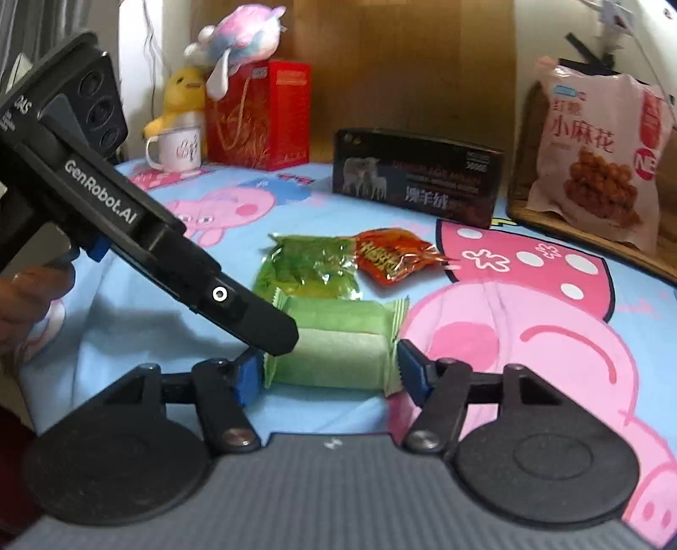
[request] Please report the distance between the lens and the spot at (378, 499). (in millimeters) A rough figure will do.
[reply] 41
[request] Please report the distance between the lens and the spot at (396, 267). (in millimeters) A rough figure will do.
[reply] 217
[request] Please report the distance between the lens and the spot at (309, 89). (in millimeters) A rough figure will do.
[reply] 496
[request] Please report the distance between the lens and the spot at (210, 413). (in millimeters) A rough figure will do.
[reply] 64
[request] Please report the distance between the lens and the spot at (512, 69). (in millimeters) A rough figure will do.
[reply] 332
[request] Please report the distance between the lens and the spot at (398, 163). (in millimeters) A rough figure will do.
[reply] 332
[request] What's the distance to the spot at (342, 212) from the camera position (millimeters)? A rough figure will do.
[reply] 334
